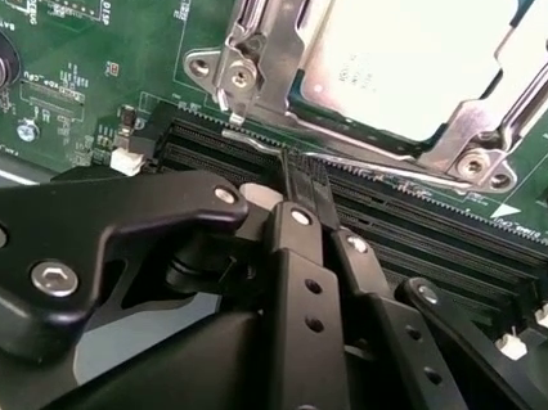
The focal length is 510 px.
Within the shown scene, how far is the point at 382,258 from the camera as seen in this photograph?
0.587ft

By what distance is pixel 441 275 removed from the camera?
0.179 m

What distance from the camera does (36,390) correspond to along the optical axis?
0.215 ft

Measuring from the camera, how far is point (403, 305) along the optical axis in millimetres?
105

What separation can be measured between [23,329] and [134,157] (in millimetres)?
89

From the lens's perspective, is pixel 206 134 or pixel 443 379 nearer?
pixel 443 379

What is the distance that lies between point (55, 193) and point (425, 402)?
7.0cm

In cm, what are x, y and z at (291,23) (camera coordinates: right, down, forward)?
(0.4, -4.4, 12.5)

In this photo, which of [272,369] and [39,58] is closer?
[272,369]

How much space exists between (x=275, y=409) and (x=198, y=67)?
0.107m

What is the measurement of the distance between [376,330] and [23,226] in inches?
2.53

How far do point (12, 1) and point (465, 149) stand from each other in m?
0.134

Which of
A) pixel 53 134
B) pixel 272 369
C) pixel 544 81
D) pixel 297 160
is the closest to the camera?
pixel 272 369

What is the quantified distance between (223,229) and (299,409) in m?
0.051

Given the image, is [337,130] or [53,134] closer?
[337,130]

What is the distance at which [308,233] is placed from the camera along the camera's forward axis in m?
0.117

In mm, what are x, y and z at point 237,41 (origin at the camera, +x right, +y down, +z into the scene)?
(-10, -42, 132)

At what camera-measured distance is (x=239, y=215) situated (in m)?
0.113

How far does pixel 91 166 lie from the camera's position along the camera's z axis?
16.7cm

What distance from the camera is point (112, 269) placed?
0.093 m

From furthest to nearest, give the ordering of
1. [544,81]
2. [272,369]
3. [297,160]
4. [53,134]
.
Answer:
[53,134], [297,160], [544,81], [272,369]

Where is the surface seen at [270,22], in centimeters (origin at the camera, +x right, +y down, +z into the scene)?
(-0.1, -4.5, 12.6)

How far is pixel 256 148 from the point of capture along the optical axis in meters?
0.154
